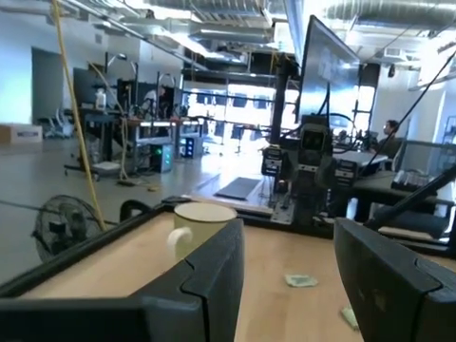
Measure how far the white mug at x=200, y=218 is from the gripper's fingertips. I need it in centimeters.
35.3 cm.

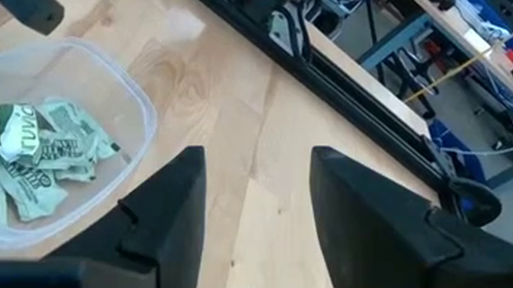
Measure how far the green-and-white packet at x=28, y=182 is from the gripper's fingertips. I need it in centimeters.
20.2 cm.

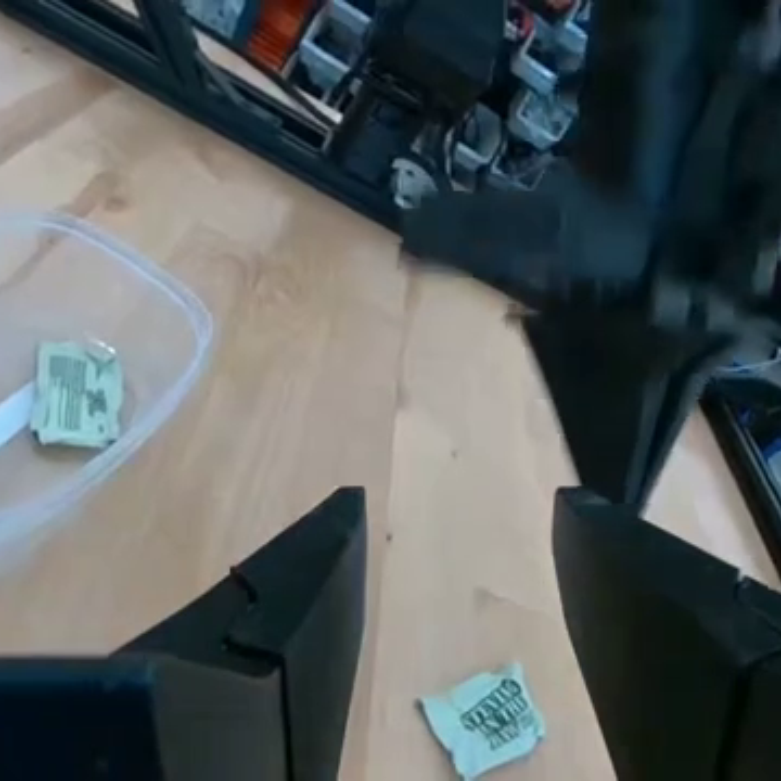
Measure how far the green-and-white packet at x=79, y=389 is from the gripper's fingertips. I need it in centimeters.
20.6 cm.

